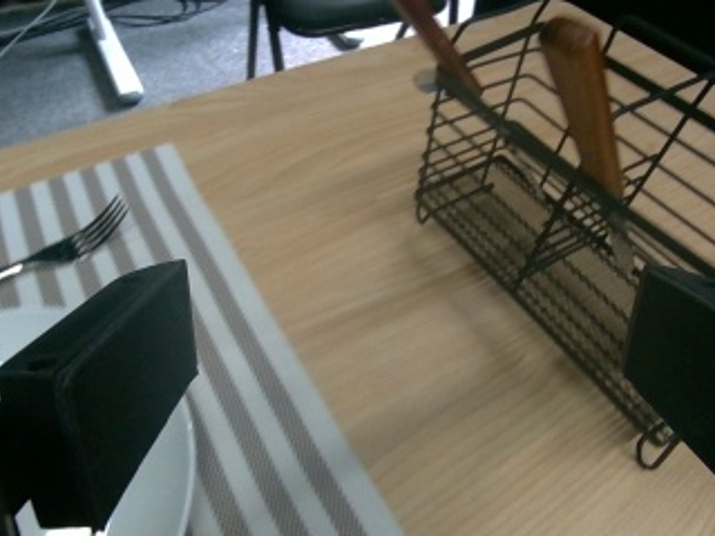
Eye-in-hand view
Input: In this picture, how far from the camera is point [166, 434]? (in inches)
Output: 9.3 inches
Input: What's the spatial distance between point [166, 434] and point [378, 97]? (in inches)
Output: 13.1 inches
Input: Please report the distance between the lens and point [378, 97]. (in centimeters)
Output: 44.1 centimeters
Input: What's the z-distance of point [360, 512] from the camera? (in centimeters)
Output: 23.1 centimeters
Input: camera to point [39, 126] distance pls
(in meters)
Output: 1.376 meters
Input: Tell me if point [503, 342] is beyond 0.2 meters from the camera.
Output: yes
